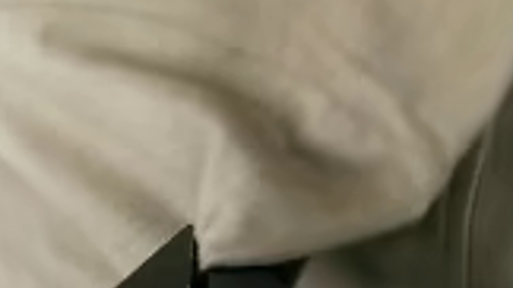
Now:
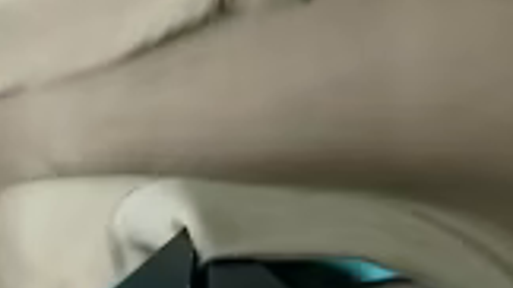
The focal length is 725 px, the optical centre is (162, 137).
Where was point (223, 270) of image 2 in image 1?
on the gripper
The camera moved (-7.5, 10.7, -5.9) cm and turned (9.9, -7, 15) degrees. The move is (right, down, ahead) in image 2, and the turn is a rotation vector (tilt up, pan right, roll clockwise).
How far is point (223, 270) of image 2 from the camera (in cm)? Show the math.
Match in image 1: it moves with the camera, so can't triangulate
Depth by eye ≈ 13.9 cm
